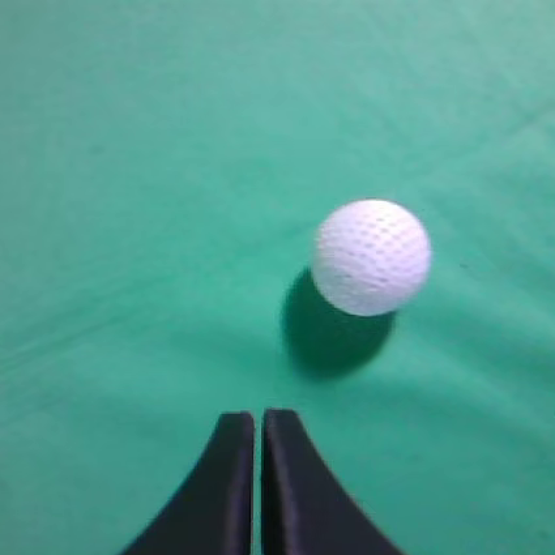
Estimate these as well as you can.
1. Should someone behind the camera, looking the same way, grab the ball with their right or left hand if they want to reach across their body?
left
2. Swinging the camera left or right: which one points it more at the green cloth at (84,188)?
left
